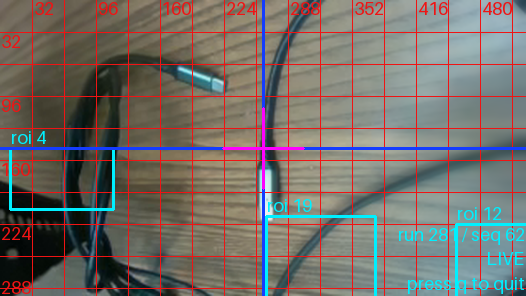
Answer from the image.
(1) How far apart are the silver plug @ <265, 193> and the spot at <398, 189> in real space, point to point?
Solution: 7.2 centimetres
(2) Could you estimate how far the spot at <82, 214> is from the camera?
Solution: 29.4 centimetres
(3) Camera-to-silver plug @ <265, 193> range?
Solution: 28.9 centimetres
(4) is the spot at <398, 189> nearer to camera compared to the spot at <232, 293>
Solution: yes
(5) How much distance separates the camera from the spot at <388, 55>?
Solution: 24.7 centimetres
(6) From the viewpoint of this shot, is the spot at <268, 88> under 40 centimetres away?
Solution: yes
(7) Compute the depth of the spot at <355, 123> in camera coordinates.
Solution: 26.1 centimetres
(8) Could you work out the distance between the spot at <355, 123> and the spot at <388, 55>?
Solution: 3.6 centimetres
